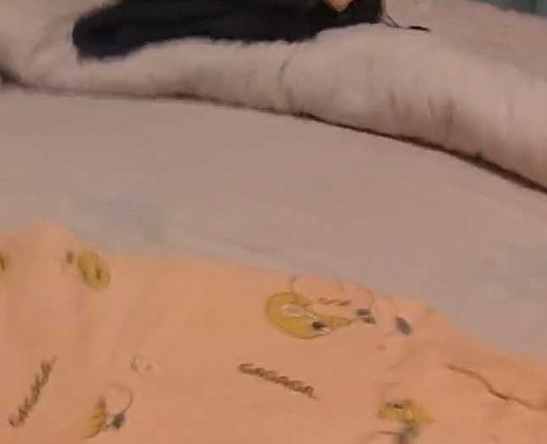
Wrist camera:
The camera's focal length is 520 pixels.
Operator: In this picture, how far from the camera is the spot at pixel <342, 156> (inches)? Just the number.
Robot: 16.3
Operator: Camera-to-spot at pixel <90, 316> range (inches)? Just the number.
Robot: 9.3
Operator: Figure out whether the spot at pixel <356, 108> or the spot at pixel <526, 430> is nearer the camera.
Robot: spot at pixel <526, 430>
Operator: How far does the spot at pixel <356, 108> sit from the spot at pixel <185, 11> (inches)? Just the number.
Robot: 7.3
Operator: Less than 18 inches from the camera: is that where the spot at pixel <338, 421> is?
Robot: yes
